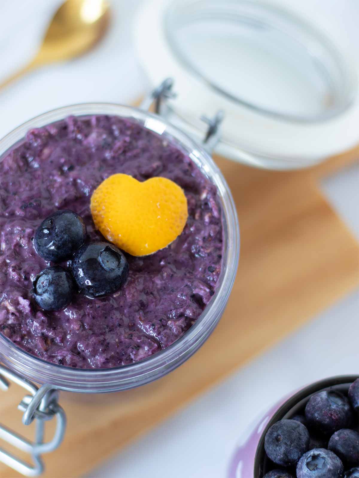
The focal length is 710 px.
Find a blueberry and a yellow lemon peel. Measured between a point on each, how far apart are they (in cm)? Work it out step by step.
Blueberry: pixel (99, 269), depth ≈ 19.7 cm
Yellow lemon peel: pixel (138, 212), depth ≈ 20.9 cm
Gap in the image plane ≈ 1.9 cm
Depth gap = 20.9 - 19.7 = 1.2 cm
Distance = sqrt(gap in the image plane^2 + depth gap^2) = sqrt(1.9^2 + 1.2^2) = 2.2 cm
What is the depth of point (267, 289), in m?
0.272
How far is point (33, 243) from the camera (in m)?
0.207
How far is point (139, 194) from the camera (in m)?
0.211
